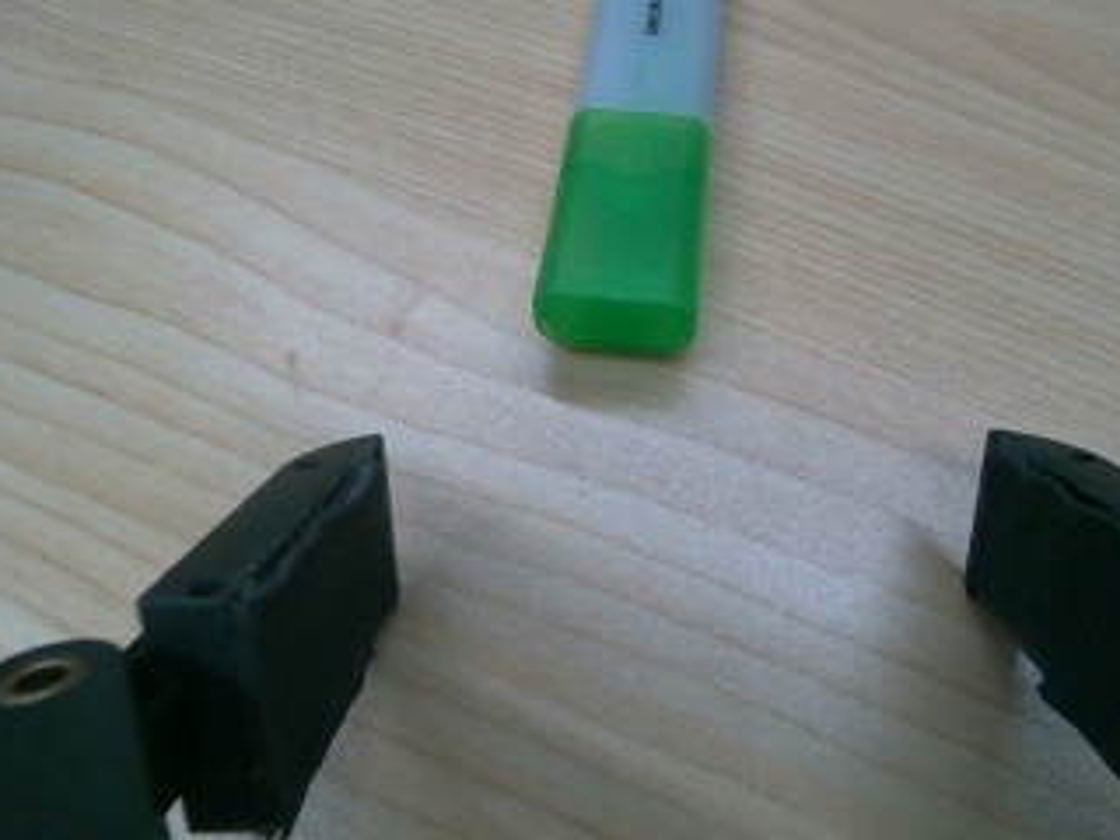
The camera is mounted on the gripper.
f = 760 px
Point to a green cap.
x=628, y=229
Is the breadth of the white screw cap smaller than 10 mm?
No white screw cap in view, so I can't say.
